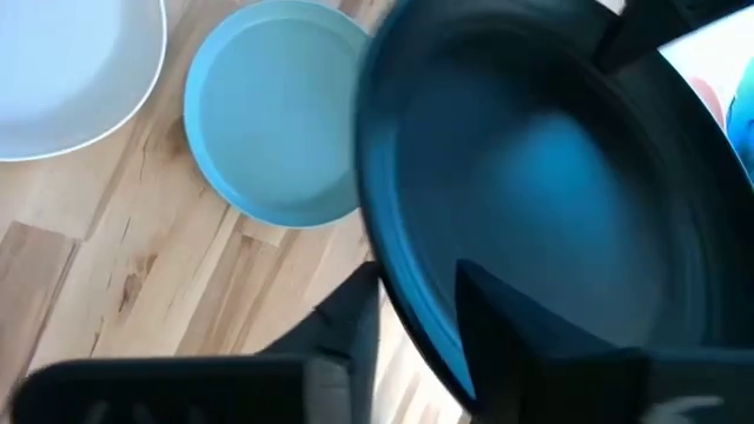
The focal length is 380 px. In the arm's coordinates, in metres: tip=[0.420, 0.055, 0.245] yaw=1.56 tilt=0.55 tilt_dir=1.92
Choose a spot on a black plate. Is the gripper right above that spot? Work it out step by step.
Black plate: pixel (550, 170)
Going straight down, the gripper lands at: (420, 276)
Gap right in the image ≈ 0.083 m
Gap up in the image ≈ 0.027 m
Image right, in the arm's axes = (cos(yaw), sin(yaw)) = (cos(1.56), sin(1.56)) = (0.011, 1.000)
Image up, in the arm's axes = (-sin(yaw), cos(yaw)) = (-1.000, 0.011)
Move = gap right * image right + gap up * image up = 0.083 * (0.011, 1.000) + 0.027 * (-1.000, 0.011) = (-0.026, 0.083) m
Goal = tip + move = (0.420, 0.055) + (-0.026, 0.083) = (0.394, 0.138) m
Length of the move = sqrt((-0.026)^2 + 0.083^2) = 0.087 m
Lined up (within 0.02 m)? 0.087 >= 0.02, so no
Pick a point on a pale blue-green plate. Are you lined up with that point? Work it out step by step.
Pale blue-green plate: pixel (271, 83)
Going straight down, the gripper lands at: (420, 276)
Gap right in the image ≈ 0.022 m (measured in the arm's xy plane; from this camera angle, the point appears left of the landing spot)
Gap up in the image ≈ 0.087 m
Image right, in the arm's axes = (cos(yaw), sin(yaw)) = (cos(1.56), sin(1.56)) = (0.011, 1.000)
Image up, in the arm's axes = (-sin(yaw), cos(yaw)) = (-1.000, 0.011)
Move = gap right * image right + gap up * image up = 0.022 * (0.011, 1.000) + 0.087 * (-1.000, 0.011) = (-0.087, 0.023) m
Goal = tip + move = (0.420, 0.055) + (-0.087, 0.023) = (0.333, 0.078) m
Length of the move = sqrt((-0.087)^2 + 0.023^2) = 0.090 m
Lined up (within 0.02 m)? 0.090 >= 0.02, so no
